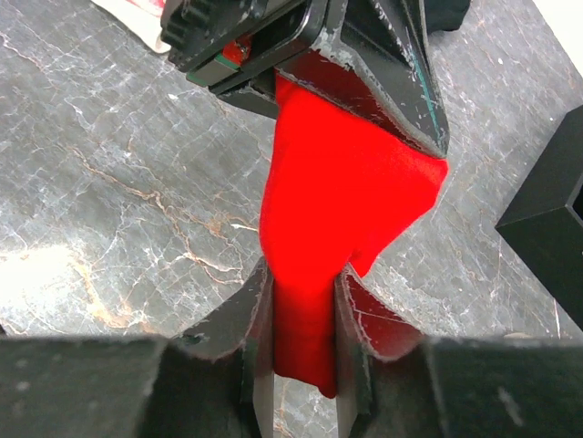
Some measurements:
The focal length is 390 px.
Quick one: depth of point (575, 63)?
approximately 538 millimeters
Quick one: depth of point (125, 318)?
approximately 252 millimeters
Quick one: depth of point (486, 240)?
approximately 381 millimeters
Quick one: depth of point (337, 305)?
approximately 103 millimeters
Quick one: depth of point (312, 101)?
approximately 120 millimeters
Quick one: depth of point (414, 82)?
approximately 132 millimeters
